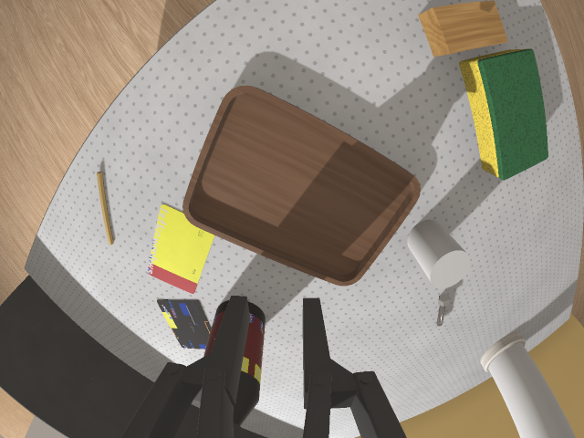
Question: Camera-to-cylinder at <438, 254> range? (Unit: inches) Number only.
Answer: 7.1

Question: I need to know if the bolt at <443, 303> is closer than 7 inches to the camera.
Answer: no

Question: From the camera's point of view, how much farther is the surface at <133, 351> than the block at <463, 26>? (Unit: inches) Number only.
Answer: 7.5

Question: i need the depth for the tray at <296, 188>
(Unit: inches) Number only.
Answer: 8.1

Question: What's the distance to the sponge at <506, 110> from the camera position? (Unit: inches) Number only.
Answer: 5.7

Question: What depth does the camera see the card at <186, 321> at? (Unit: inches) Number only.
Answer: 10.9

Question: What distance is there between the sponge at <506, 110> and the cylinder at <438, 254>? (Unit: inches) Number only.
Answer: 4.9

